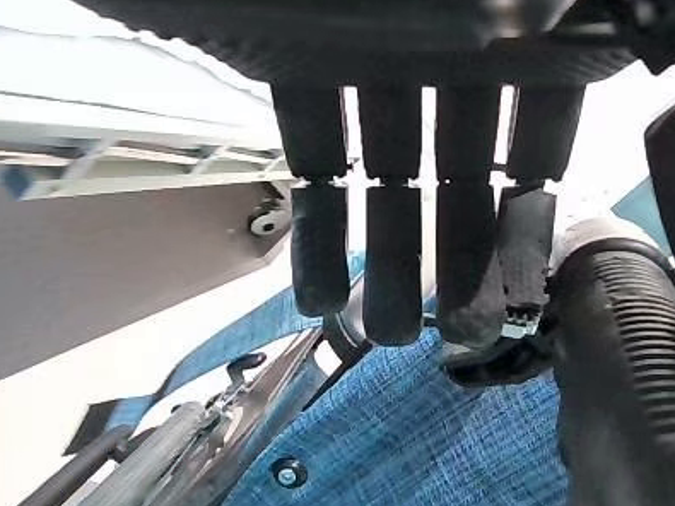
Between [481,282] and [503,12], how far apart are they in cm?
6.6

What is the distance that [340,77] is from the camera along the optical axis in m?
0.09

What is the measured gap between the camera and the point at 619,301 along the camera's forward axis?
0.278 feet

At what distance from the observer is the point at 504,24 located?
0.06m

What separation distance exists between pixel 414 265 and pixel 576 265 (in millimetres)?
38

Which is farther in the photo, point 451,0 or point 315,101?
point 315,101

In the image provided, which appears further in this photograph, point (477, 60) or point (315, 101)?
point (315, 101)

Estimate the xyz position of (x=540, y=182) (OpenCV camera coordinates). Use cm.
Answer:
(4.8, -1.7, 11.6)

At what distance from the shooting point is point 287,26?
6.8cm

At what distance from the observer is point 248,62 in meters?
0.08

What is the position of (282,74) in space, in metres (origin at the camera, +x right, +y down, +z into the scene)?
(-0.008, -0.028, 0.087)

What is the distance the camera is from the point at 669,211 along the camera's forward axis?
2.57 inches

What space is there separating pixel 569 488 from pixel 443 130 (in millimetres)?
75

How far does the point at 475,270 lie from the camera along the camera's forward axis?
11.5 cm

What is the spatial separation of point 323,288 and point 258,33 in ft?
0.23

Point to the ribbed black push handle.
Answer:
(672, 467)

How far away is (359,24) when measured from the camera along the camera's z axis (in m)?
0.07
